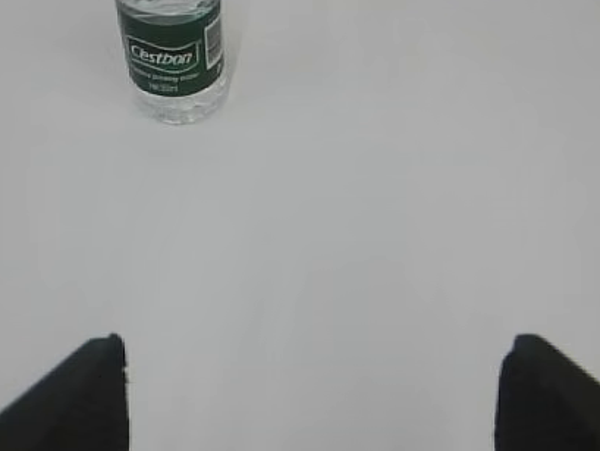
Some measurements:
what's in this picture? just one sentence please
a clear plastic water bottle with a green label sits near the top left of a white surface, with two dark gripper fingers showing at the bottom corners.
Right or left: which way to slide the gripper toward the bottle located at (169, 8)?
left
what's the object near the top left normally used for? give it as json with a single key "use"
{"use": "holding drinking water"}
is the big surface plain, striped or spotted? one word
plain
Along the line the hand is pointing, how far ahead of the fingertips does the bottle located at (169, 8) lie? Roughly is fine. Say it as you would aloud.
thirty centimetres
